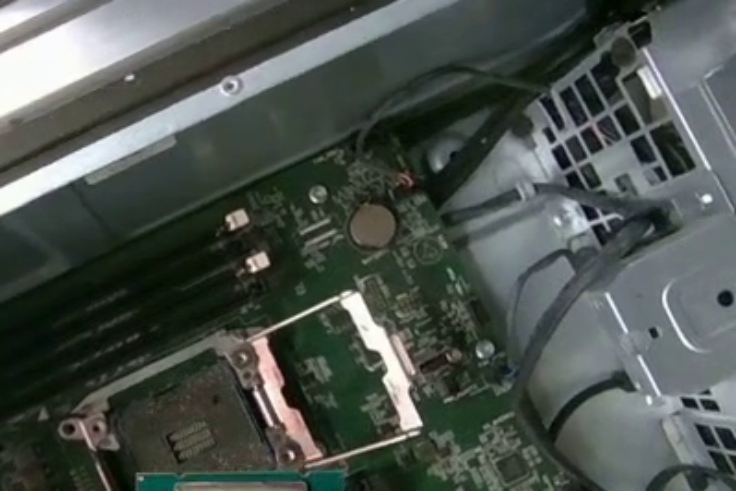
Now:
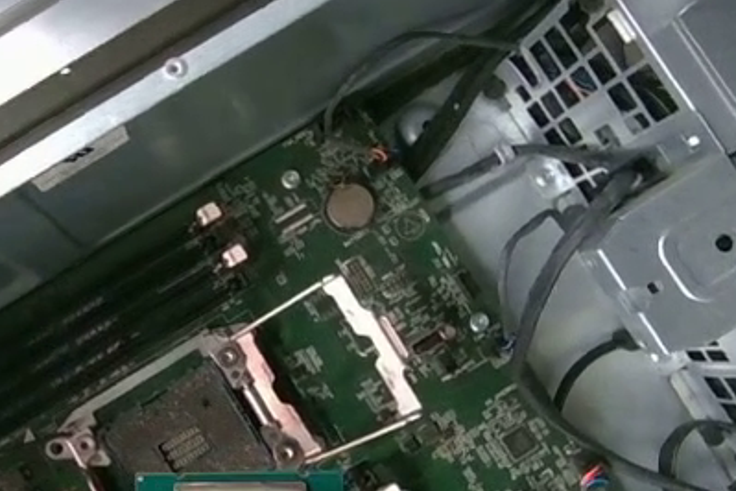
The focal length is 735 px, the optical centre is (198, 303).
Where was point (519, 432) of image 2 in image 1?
[512, 458]
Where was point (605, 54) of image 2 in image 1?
[631, 107]
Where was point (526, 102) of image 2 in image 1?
[551, 143]
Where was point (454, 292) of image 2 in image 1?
[463, 318]
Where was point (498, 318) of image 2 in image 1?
[504, 347]
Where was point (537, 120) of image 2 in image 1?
[560, 162]
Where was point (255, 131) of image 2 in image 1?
[290, 146]
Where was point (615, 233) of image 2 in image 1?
[623, 278]
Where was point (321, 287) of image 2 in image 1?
[338, 300]
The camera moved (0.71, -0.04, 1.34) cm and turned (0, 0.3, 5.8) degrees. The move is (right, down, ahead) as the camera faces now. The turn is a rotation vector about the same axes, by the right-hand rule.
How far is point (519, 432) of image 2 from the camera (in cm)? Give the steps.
In image 1: (512, 458)
Lens distortion: small
With the camera's turn undone = (512, 458) rotated by (0, -0.3, -5.8) degrees = (521, 425)
Shift in y = 425 − 432 = -7 px, too small to triangulate
Depth by eye ≈ 30.8 cm
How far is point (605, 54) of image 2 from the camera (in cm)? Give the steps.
In image 1: (631, 107)
Lens distortion: small
With the camera's turn undone = (631, 107) rotated by (0, -0.3, -5.8) degrees = (604, 65)
Shift in y = 65 − 54 = 11 px
Pixels from centre = 65 − 303 = -238 px
Depth = (focal length × move down − pixels from centre × move ahead) / shift = (735 × (-0.04) − (-238) × 1.34) / 11 = (-29.4 − (-318.92)) / 11 = 289.52 / 11 = 26.3 cm
